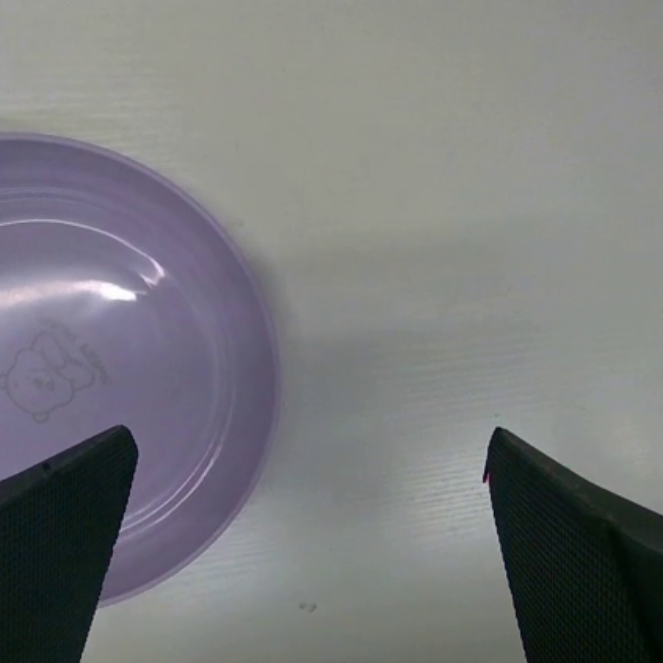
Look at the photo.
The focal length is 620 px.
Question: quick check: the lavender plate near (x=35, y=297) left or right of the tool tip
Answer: Left

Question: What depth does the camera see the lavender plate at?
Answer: 10.5 in

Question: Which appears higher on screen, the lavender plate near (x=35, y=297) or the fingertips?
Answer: The lavender plate near (x=35, y=297)

